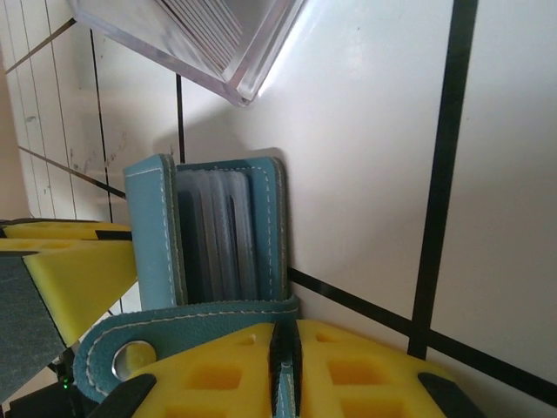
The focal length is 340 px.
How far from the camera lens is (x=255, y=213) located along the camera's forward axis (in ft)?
0.325

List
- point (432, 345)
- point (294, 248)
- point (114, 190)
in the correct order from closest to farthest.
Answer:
1. point (432, 345)
2. point (294, 248)
3. point (114, 190)

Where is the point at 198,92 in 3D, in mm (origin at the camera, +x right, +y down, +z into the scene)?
(-27, -41, 119)

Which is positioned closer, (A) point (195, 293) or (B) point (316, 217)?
(B) point (316, 217)

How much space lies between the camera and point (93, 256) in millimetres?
129

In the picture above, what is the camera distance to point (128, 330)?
0.308ft

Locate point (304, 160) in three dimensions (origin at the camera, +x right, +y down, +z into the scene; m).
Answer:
(0.007, -0.013, 0.087)

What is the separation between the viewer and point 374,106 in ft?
0.230

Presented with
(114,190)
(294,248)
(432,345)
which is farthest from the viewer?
(114,190)

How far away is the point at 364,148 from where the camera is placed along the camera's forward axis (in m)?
0.074

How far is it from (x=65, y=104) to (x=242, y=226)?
235 mm

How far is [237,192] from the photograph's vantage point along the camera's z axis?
99mm

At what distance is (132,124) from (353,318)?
0.460ft

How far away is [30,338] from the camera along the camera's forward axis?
0.117 m

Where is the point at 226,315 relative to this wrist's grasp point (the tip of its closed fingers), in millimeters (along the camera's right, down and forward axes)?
(-16, -6, 2)

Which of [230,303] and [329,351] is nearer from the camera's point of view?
[329,351]

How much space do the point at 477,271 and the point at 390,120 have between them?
32 mm

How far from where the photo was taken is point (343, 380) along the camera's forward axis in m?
0.070

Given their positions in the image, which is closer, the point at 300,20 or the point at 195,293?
the point at 300,20

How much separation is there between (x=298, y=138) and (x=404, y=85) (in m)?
0.030

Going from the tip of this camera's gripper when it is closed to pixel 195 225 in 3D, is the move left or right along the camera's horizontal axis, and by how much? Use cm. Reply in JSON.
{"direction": "left", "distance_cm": 2.7}

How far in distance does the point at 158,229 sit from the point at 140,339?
0.031 m

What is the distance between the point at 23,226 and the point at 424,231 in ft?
0.556

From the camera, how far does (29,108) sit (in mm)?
381

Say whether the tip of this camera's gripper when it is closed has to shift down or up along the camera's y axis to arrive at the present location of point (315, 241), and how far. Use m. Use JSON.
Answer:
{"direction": "up", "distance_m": 0.027}

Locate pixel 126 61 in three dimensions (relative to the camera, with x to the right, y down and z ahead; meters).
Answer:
(-0.071, -0.071, 0.161)

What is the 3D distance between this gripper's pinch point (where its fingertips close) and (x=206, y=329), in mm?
22
